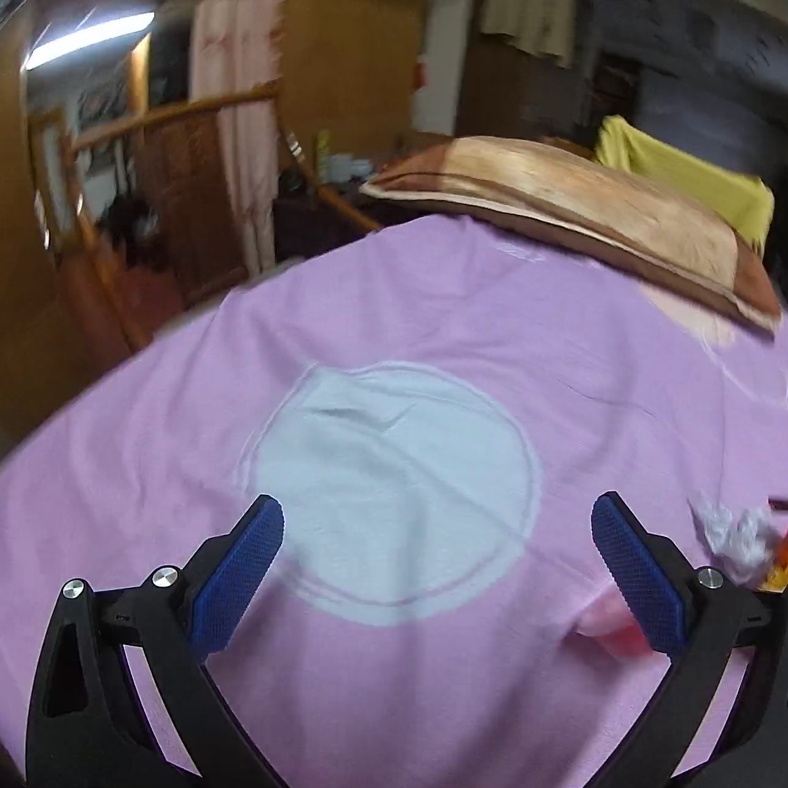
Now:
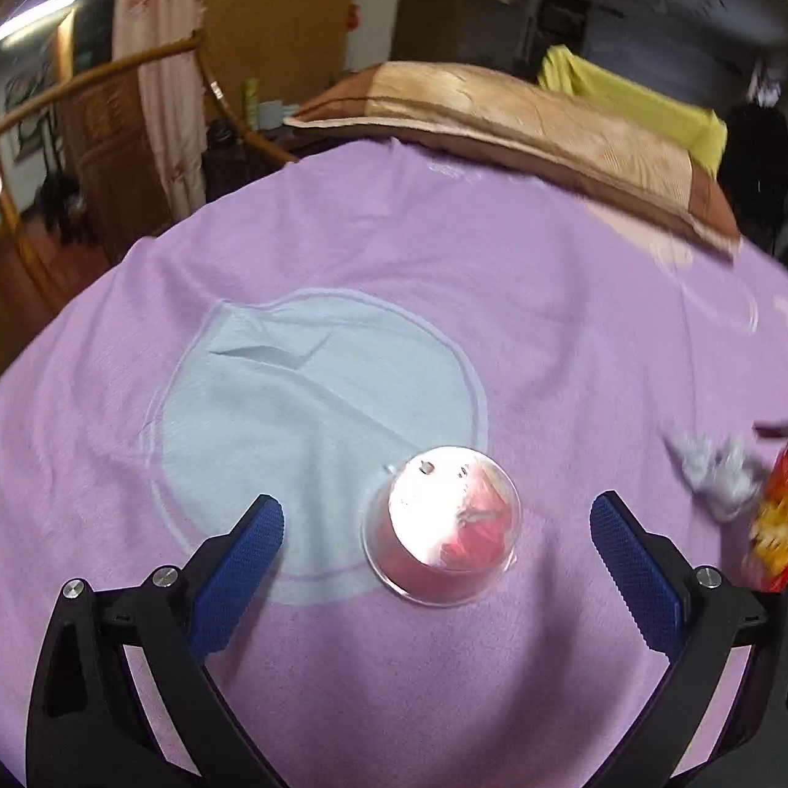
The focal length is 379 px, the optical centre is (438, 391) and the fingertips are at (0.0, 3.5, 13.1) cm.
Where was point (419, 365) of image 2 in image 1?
[486, 438]
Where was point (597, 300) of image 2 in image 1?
[643, 382]
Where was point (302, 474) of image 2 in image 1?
[383, 520]
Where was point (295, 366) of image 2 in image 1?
[380, 429]
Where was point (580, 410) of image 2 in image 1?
[619, 483]
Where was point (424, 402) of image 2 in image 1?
[489, 470]
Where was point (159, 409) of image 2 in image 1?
[254, 450]
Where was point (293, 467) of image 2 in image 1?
[376, 513]
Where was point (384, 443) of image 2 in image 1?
[454, 501]
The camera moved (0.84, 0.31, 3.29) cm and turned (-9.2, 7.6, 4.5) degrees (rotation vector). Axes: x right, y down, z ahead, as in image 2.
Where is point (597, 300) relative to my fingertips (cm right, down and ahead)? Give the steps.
Match in image 1: (643, 382)
Lens distortion: too large to triangulate
Estimated depth ≈ 24.2 cm
Right of the camera ≈ 11.1 cm
Down from the camera ≈ -6.3 cm
Offset = (right, down, depth) - fingertips = (11.1, -6.3, 24.2) - (0.0, 3.5, 13.1) = (11.1, -9.8, 11.1) cm
Is that point where the fingertips would close? no
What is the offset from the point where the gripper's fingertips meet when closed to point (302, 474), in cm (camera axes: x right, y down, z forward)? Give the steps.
Match in image 1: (383, 520)
Lens distortion: too large to triangulate
Estimated depth ≈ 13.8 cm
Right of the camera ≈ -5.3 cm
Down from the camera ≈ 3.2 cm
Offset = (right, down, depth) - fingertips = (-5.3, 3.2, 13.8) - (0.0, 3.5, 13.1) = (-5.3, -0.3, 0.7) cm
Is that point where the fingertips would close? no
